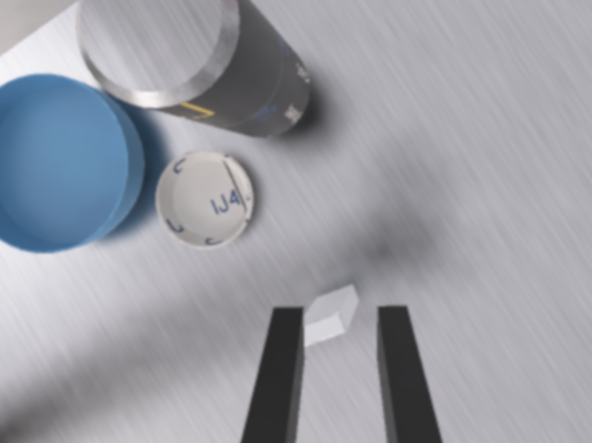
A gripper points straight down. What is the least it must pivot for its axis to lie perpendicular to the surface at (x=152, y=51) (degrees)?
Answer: 0 deg
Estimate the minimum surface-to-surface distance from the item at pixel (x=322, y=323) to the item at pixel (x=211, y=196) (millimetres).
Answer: 53 millimetres
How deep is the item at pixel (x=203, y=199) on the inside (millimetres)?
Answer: 8 millimetres
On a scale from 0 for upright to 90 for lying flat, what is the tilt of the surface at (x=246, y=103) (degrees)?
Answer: 0 deg
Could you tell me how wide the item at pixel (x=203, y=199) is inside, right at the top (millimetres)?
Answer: 51 millimetres
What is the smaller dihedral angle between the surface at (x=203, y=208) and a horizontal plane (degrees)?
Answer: 0 deg
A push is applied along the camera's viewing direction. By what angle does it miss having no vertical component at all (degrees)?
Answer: 78 deg
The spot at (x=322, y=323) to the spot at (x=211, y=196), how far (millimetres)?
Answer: 106 millimetres
